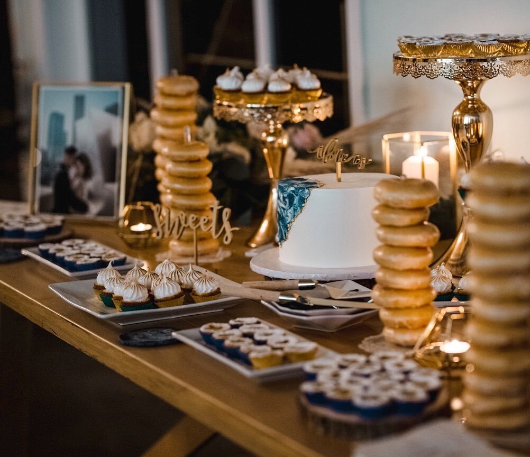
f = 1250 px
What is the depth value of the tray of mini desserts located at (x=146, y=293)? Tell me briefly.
Maybe 1.93 m.

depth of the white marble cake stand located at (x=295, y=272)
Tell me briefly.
2.01 m, roughly.

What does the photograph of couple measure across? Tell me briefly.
0.18 m wide.

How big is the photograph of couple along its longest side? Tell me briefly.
Around 0.28 m, longest side.

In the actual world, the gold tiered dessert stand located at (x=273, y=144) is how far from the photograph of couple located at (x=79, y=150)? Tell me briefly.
Around 0.54 m.

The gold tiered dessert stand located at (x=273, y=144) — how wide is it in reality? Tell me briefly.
Just about 0.21 m.

